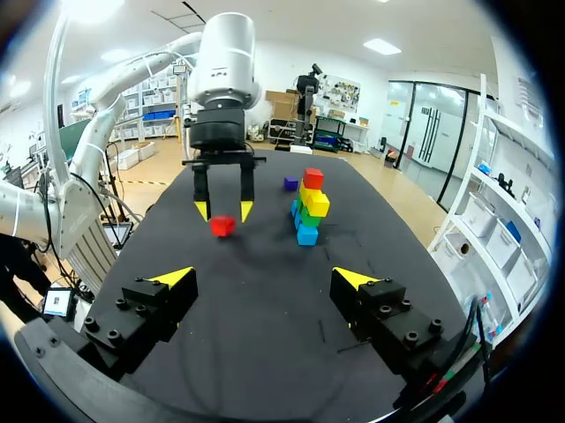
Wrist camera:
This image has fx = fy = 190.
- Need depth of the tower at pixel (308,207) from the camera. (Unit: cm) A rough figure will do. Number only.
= 32
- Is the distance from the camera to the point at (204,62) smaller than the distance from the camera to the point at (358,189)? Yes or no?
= Yes.
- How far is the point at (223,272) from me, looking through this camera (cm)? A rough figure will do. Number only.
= 27
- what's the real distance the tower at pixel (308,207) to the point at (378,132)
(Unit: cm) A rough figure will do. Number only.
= 512
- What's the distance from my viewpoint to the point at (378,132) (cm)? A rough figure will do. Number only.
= 413
